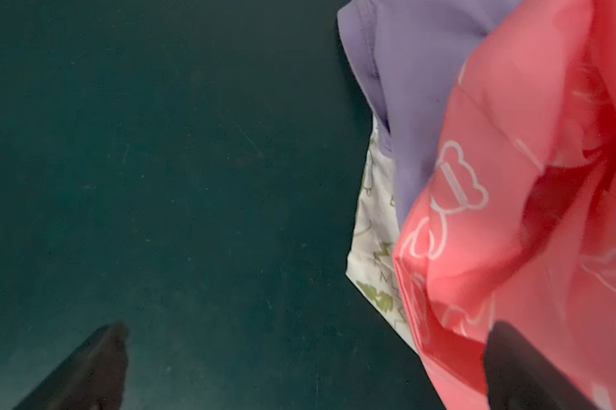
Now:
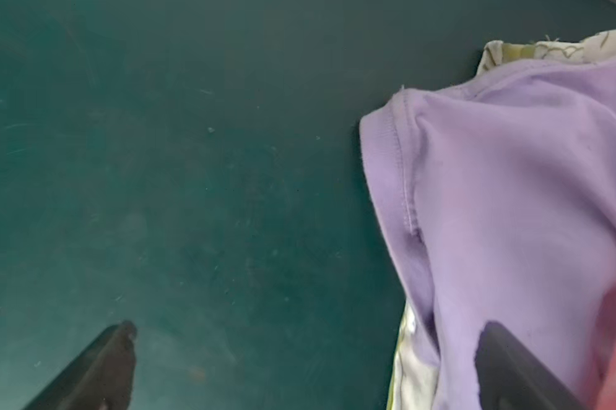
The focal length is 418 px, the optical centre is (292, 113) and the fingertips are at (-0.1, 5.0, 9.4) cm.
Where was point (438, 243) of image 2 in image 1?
[383, 62]
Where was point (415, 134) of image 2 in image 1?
[369, 9]
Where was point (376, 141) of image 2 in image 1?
[348, 20]
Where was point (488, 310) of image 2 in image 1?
[414, 92]
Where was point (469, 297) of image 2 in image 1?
[403, 86]
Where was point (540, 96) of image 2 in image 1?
out of view
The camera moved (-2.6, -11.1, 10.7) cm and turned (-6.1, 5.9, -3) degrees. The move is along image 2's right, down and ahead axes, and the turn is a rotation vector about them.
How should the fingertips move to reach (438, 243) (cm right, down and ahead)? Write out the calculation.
In image 1: (383, 62)
Lens distortion: small
Without the rotation = (383, 62) rotated by (6.1, -5.9, 3) degrees = (344, 21)
Disparity in y = 21 - 243 = -222 px
Pixels from centre = 21 - 113 = -92 px
Depth = (focal length * move down - pixels from centre * move ahead) / disparity = (418 * (-11.1) - (-92) * 10.7) / (-222) = (-4639.8 - (-984.4)) / (-222) = -3655.4 / (-222) = 16.5 cm
Right of the camera ~ 5.8 cm
Down from the camera ~ 4.8 cm
From the fingertips = (right, down, depth) - fingertips = (5.8, 4.8, 16.5) - (-0.1, 5.0, 9.4) = (5.9, -0.2, 7.1) cm
Would closing now pinch that exact spot? no
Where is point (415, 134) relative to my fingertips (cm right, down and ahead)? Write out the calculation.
In image 1: (369, 9)
Lens distortion: small
Without the rotation = (369, 9) rotated by (6.1, -5.9, 3) degrees = (333, -35)
Disparity in y = -35 - 134 = -169 px
Pixels from centre = -35 - 113 = -148 px
Depth = (focal length * move down - pixels from centre * move ahead) / disparity = (418 * (-11.1) - (-148) * 10.7) / (-169) = (-4639.8 - (-1583.6)) / (-169) = -3056.2 / (-169) = 18.1 cm
Right of the camera = (x - centre x) * depth / focal length = (415 - 292) * 18.1 / 418 = 5.3 cm
Down from the camera = (y - centre y) * depth / focal length = (134 - 113) * 18.1 / 418 = 0.9 cm
From the fingertips = (right, down, depth) - fingertips = (5.3, 0.9, 18.1) - (-0.1, 5.0, 9.4) = (5.4, -4.1, 8.7) cm
Would closing now pinch that exact spot? no
